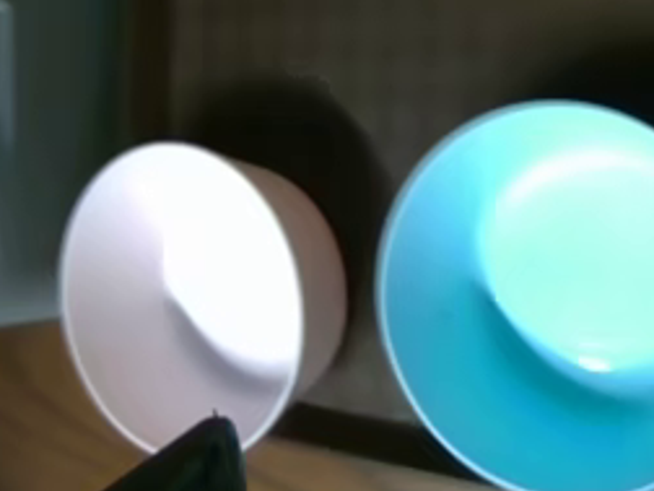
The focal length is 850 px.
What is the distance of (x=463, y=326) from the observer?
287mm

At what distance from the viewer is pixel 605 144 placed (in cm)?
25.5

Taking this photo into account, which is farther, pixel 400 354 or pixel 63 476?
pixel 63 476

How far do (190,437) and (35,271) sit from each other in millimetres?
307

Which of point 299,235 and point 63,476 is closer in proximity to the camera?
point 299,235

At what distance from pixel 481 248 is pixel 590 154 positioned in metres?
0.05

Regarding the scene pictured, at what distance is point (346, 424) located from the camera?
1.145ft

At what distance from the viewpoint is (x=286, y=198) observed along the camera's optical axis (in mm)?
319

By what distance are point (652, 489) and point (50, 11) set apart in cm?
29.9

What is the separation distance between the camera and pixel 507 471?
257 mm

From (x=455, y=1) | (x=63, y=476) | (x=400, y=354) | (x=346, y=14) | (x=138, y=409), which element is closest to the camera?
(x=400, y=354)

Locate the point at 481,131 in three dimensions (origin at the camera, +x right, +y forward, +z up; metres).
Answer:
(0.048, 0.255, 0.035)

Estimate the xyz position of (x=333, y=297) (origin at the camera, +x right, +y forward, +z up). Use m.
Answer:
(0.004, 0.321, -0.019)

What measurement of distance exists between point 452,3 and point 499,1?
1.9 cm

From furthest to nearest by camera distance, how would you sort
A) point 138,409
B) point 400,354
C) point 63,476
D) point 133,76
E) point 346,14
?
point 63,476
point 133,76
point 138,409
point 346,14
point 400,354

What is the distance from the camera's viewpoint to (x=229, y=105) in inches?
14.43

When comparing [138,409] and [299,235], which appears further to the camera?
[138,409]

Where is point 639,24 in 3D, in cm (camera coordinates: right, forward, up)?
(10.3, 26.2, 7.3)

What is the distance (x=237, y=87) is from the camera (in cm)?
36.4

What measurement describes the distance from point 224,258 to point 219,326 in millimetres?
31

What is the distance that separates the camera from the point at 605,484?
0.24 m

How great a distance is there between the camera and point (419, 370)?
0.899 feet

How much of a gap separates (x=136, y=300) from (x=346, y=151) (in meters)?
0.11
